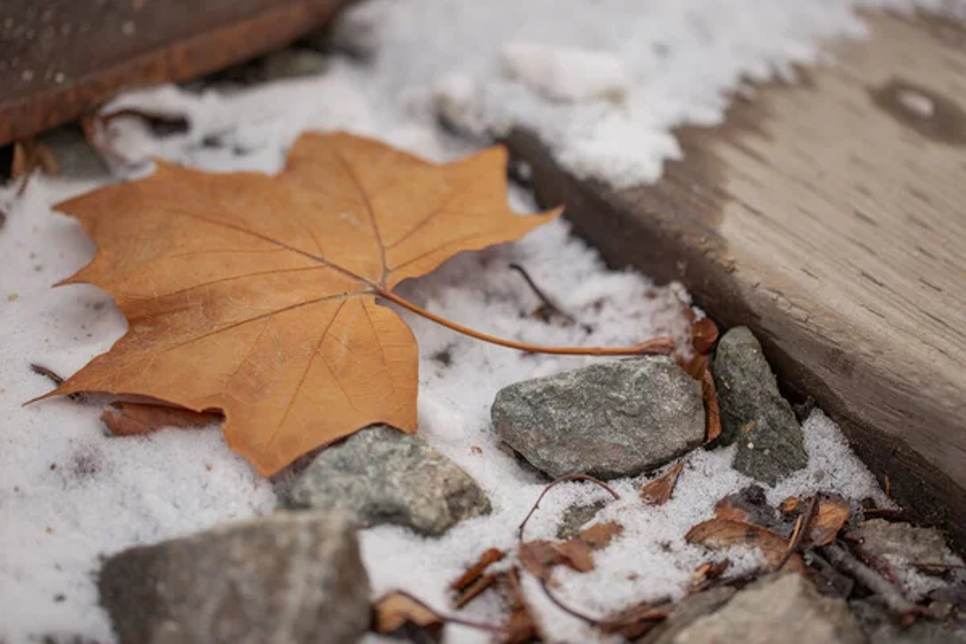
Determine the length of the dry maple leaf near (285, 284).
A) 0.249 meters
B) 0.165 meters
B
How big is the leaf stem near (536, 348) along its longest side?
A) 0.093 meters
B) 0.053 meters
A
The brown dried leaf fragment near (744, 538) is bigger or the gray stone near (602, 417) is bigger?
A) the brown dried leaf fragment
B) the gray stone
B
